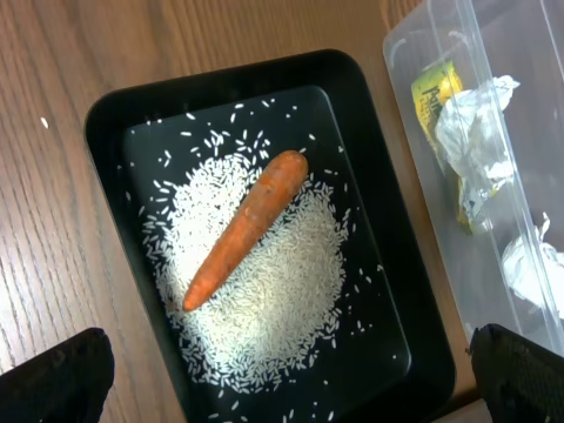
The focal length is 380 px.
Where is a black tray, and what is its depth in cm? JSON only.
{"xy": [387, 369], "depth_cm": 30.7}
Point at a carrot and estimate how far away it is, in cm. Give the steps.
Position in the image: (277, 186)
Opposite edges: (189, 310), (299, 154)
Size in pixels = √((299 − 189)² + (310 − 154)²) = 191 px
True size ≈ 12.7 cm
Depth = focal length × true size / size in pixels = 380 × 12.7 / 191 = 25.3 cm
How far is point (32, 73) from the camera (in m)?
0.24
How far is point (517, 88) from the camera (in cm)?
35.0
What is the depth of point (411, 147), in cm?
33.0
